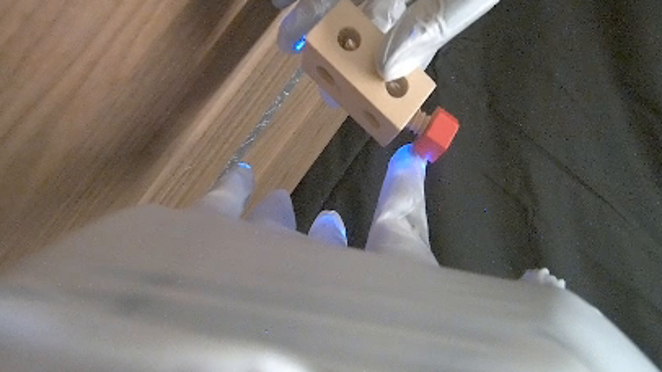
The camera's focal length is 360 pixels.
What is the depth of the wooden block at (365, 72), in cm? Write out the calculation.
True size ≈ 6.0 cm
Edges: (316, 25), (410, 116)
Size in the image = √((410 − 316)² + (116 − 25)²) = 131 px
Depth = focal length × true size ÷ size in the image = 360 × 6.0 ÷ 131 = 16.5 cm
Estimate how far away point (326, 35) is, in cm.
17.2
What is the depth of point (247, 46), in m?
0.261
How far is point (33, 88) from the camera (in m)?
0.154
